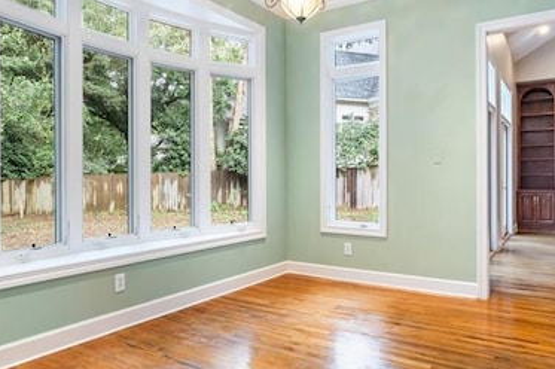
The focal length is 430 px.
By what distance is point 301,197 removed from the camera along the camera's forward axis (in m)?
5.17

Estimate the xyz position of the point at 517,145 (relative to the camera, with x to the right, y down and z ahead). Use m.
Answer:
(5.38, -0.89, 9.65)

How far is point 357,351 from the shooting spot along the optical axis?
290 centimetres

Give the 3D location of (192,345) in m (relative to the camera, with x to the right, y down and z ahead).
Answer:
(-0.60, 1.13, 3.01)

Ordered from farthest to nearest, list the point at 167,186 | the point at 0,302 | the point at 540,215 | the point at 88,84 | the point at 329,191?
the point at 540,215 > the point at 329,191 > the point at 167,186 > the point at 88,84 > the point at 0,302

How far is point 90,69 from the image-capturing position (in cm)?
339

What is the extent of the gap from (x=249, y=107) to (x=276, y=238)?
1.57m

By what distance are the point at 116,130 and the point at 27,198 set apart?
0.92 m

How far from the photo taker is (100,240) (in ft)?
11.4

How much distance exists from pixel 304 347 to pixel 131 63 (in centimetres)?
272

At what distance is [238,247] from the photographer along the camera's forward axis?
4.53 metres

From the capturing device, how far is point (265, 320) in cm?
354

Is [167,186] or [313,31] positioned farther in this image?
[313,31]

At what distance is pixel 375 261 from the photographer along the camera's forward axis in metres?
4.68

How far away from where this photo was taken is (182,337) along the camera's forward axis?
10.4 ft

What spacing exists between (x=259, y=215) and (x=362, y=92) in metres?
1.82

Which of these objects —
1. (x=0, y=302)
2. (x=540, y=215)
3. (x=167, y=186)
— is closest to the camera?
(x=0, y=302)

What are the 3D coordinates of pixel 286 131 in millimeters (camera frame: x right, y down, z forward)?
(107, -652, 5229)

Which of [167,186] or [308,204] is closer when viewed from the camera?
[167,186]

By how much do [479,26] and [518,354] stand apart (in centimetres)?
290

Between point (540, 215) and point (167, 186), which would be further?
point (540, 215)

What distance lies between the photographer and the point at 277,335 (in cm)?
321

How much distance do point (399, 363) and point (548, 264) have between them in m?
4.22
